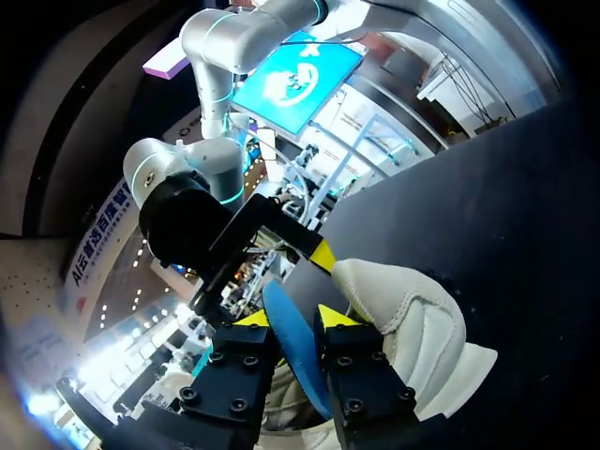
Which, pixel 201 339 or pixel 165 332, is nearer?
pixel 201 339

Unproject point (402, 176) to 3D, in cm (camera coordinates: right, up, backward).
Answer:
(23.5, 11.9, -39.2)

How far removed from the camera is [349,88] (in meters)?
1.483

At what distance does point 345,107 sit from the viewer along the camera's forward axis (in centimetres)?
284.5

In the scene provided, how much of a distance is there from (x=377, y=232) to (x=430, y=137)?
6.015 feet

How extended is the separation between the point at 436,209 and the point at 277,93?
1507 mm

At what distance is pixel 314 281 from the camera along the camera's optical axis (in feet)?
1.762

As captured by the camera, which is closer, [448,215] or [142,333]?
[448,215]

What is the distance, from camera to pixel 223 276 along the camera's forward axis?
0.175 m

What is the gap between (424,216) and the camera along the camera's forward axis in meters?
0.245

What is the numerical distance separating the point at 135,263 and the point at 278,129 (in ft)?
23.327

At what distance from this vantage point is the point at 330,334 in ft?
0.256

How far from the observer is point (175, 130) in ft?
17.255

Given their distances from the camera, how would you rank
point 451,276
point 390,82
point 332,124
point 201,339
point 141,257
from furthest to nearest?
point 141,257, point 201,339, point 332,124, point 390,82, point 451,276

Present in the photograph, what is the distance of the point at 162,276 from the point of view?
568.6 centimetres

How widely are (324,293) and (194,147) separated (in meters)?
0.393

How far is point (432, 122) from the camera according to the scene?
134.9 cm

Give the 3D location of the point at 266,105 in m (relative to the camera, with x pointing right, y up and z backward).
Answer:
(-0.243, 0.952, -1.293)

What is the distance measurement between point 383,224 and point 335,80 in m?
1.471

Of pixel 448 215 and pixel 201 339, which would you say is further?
pixel 201 339

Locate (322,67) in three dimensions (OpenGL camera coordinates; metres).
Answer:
(0.193, 1.330, -1.210)

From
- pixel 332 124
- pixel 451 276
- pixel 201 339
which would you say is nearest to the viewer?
pixel 451 276

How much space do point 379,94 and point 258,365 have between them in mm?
1988
